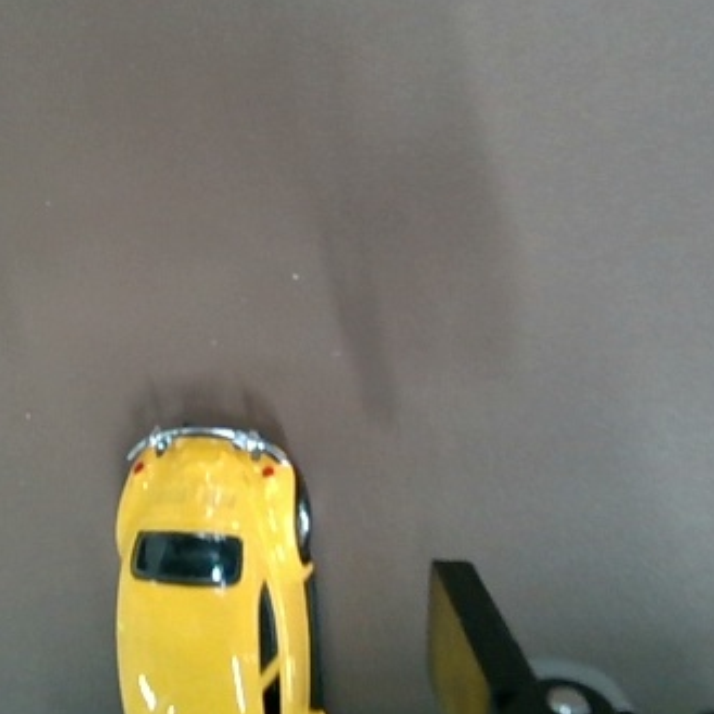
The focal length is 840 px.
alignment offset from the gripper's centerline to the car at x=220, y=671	0.5 cm right and 3.3 cm down
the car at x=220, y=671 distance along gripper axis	2.1 cm
